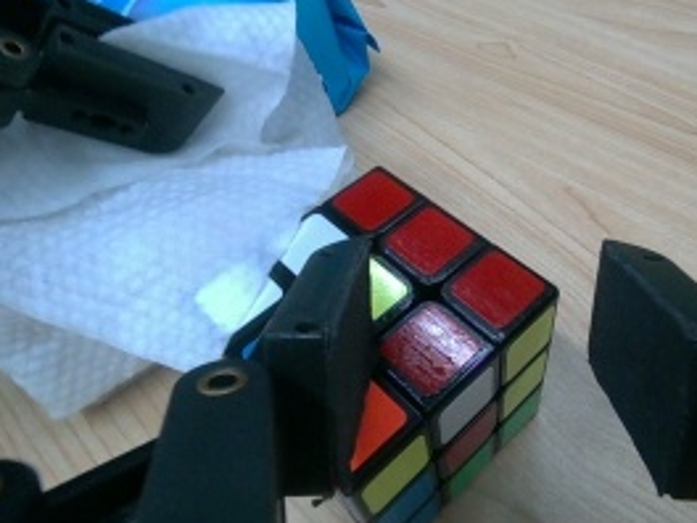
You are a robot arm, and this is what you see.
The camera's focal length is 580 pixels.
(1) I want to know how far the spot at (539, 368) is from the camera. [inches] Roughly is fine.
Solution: ~4 inches
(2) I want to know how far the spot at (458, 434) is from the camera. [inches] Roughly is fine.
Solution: ~4 inches
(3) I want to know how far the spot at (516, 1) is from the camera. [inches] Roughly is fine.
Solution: ~11 inches
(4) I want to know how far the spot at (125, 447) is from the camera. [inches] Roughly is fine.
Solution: ~7 inches
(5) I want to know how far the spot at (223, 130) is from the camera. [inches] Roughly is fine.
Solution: ~6 inches
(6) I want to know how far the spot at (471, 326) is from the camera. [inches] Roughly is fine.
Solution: ~4 inches
